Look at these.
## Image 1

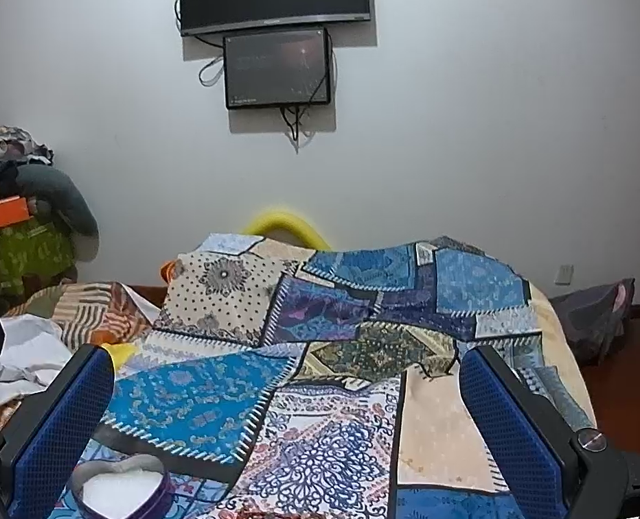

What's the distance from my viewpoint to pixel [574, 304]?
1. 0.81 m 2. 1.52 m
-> 2
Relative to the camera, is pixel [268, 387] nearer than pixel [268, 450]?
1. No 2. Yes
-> 1
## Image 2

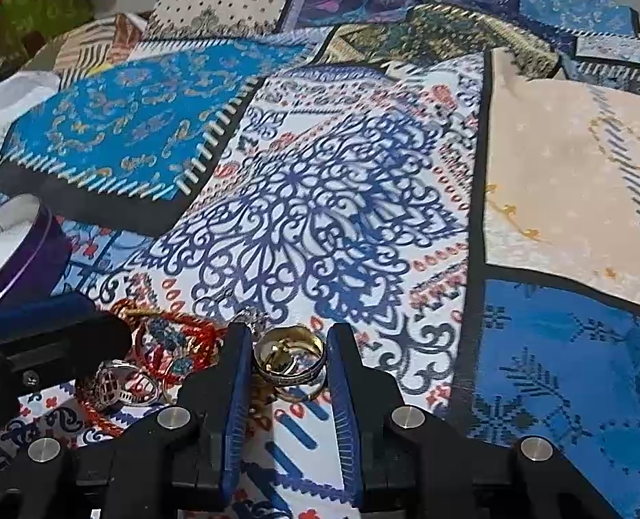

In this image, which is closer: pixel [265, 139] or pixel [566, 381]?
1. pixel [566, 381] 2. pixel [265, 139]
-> 1
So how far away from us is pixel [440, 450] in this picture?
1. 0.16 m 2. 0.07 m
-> 2
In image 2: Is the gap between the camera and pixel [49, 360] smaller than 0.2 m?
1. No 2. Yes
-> 2
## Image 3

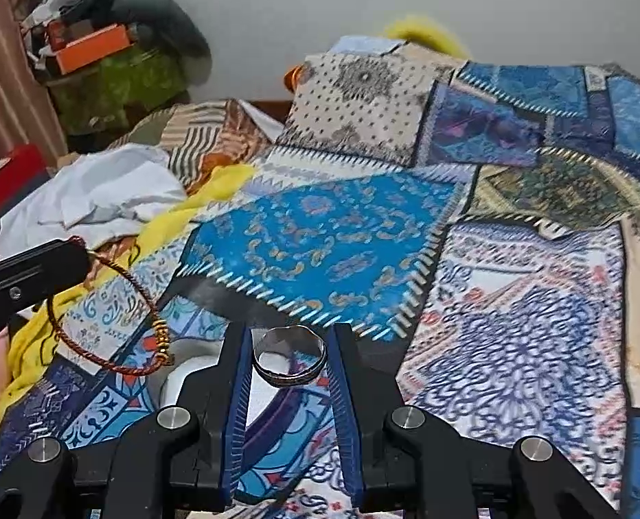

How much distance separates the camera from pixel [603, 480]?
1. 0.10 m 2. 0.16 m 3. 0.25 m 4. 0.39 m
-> 2
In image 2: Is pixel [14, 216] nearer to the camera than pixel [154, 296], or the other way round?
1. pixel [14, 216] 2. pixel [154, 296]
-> 2
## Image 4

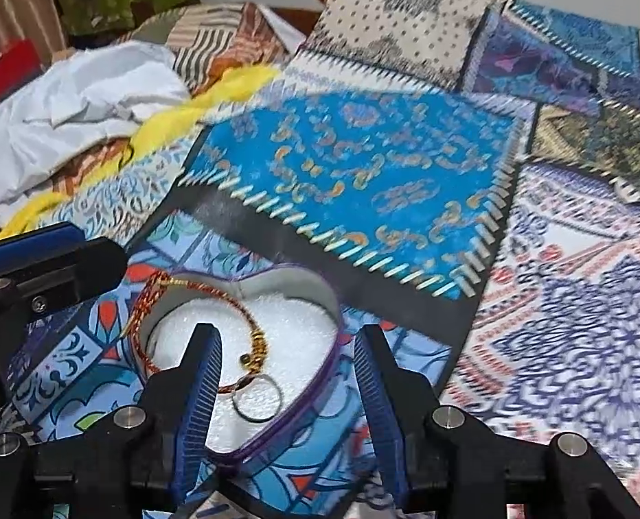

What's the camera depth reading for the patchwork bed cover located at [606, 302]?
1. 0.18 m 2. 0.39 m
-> 1
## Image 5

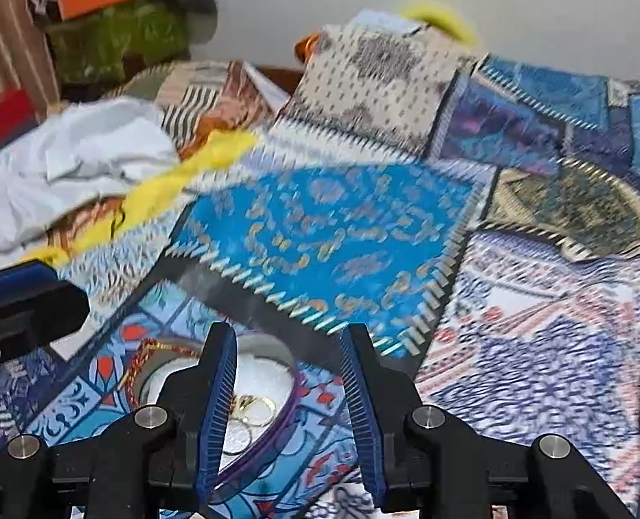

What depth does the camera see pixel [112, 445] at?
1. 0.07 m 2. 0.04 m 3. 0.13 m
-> 1
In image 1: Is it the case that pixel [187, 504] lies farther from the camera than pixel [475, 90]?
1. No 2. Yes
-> 1
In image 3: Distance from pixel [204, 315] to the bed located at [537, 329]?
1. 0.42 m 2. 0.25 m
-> 2
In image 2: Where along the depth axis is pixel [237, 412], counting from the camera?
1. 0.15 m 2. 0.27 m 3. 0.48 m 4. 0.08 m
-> 4
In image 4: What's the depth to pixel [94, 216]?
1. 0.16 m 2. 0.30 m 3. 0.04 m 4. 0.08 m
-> 2
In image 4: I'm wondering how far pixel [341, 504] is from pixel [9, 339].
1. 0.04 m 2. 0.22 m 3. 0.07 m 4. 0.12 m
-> 4
